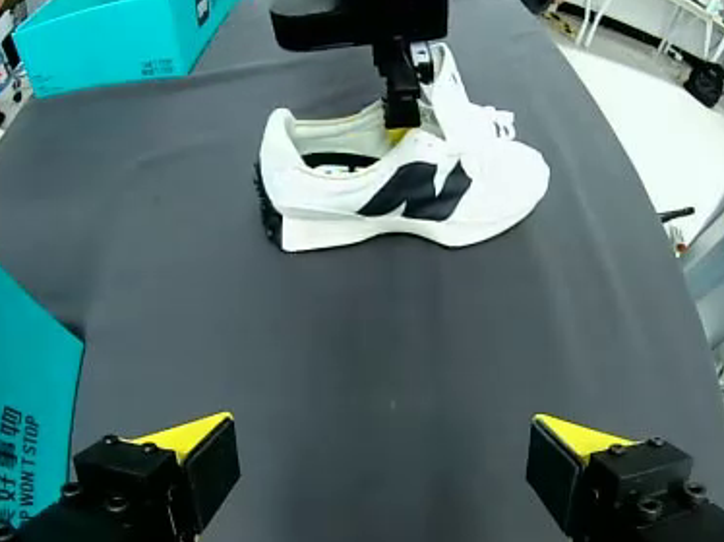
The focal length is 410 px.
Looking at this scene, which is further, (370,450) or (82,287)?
(82,287)

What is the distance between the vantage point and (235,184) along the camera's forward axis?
404 millimetres

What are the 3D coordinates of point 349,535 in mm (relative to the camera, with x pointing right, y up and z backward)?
(-12, -189, -249)

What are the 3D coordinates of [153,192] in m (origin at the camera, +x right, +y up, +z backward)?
(-0.223, 0.082, -0.391)

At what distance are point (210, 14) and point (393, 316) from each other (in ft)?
1.852

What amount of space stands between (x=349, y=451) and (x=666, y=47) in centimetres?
467.9

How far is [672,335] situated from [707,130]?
3068 millimetres

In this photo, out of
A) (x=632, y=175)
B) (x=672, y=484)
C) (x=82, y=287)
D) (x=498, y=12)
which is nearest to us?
(x=672, y=484)

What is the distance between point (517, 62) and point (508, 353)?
1.741 ft

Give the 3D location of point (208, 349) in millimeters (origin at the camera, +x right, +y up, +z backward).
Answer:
(-126, -64, -313)

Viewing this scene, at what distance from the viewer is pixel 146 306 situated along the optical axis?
0.326 meters

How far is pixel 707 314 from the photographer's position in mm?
598

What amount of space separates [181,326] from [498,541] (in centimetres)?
30.8

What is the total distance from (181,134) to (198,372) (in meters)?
0.293

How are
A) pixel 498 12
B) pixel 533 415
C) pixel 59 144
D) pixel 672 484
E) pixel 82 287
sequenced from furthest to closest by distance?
pixel 498 12 > pixel 59 144 > pixel 82 287 > pixel 533 415 > pixel 672 484

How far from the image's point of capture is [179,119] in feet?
1.489

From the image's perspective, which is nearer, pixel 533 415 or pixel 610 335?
pixel 533 415

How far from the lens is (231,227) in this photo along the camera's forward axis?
377mm

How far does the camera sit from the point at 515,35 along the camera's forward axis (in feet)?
2.205

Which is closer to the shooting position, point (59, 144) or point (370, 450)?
point (370, 450)

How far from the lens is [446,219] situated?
14.20 inches

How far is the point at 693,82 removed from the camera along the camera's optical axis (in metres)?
2.376

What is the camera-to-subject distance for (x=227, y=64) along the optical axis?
524mm
